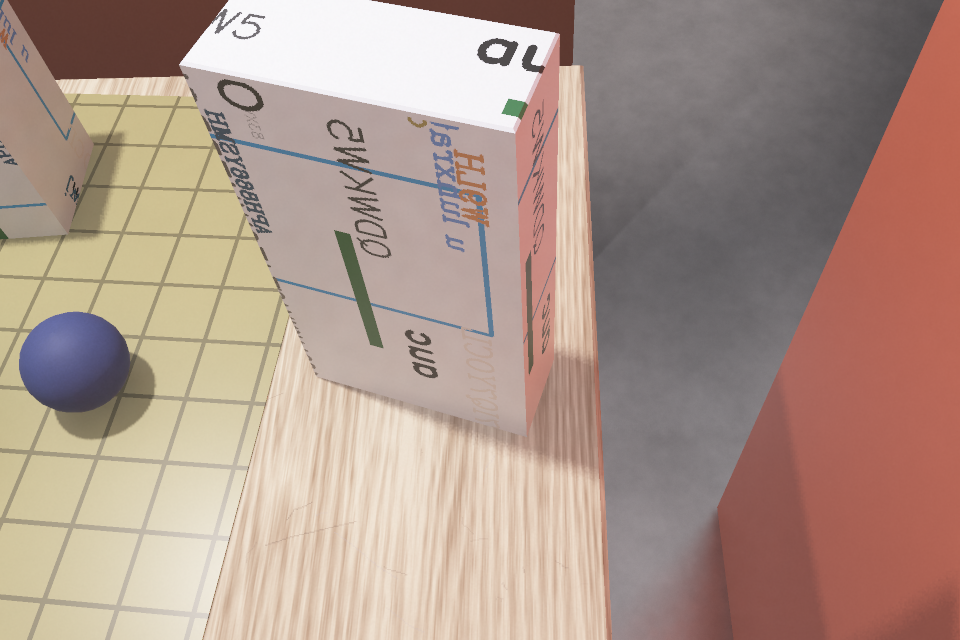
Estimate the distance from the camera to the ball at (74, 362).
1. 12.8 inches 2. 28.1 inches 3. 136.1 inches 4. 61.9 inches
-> 1
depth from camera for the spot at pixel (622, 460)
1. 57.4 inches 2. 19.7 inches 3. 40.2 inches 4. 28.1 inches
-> 3
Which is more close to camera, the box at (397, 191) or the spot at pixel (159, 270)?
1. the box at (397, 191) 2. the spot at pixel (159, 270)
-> 1
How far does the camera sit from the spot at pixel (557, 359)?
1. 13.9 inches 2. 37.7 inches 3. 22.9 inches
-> 1
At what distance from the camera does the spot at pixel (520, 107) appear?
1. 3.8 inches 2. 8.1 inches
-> 2
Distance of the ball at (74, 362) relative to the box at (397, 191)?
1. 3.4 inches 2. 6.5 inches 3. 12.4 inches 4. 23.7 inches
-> 2
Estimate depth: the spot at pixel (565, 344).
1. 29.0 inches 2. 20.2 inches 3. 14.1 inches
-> 3
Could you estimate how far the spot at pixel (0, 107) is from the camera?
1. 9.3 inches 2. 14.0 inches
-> 2
